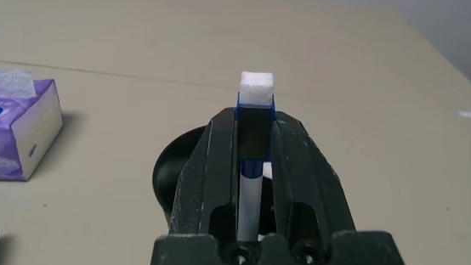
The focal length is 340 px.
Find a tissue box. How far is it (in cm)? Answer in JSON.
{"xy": [2, 136], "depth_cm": 29.0}
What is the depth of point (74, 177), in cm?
32.6
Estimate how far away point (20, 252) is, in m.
0.252
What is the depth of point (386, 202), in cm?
31.8
